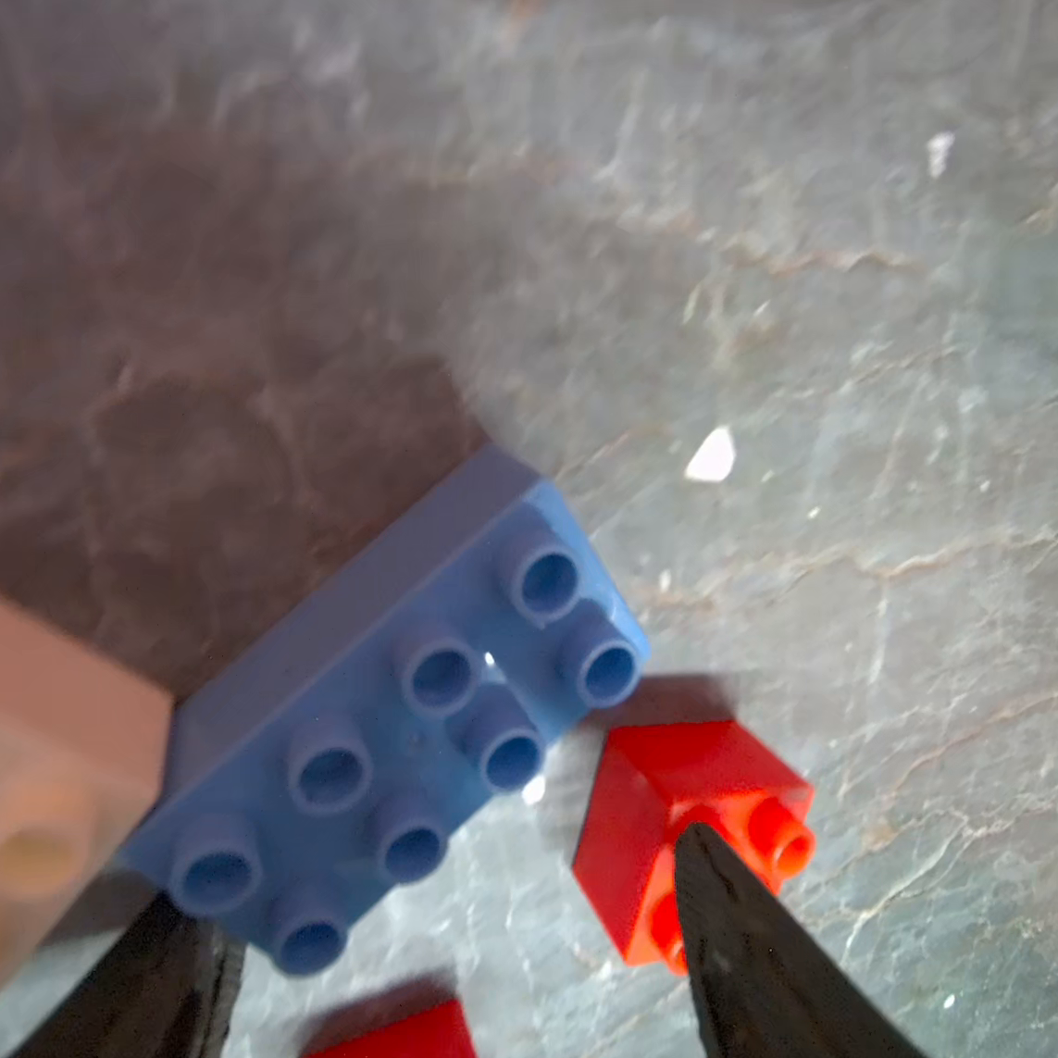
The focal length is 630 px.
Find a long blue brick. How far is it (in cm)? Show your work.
Pixel: (395, 707)
Edges: (287, 615), (469, 817)
Size in the image = √((469 − 287)² + (817 − 615)²) = 272 px
True size ≈ 3.5 cm
Distance = focal length × true size / size in the image = 630 × 3.5 / 272 = 8.1 cm
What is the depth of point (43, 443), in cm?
7.3
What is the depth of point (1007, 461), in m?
0.13
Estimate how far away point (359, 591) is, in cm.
8.1
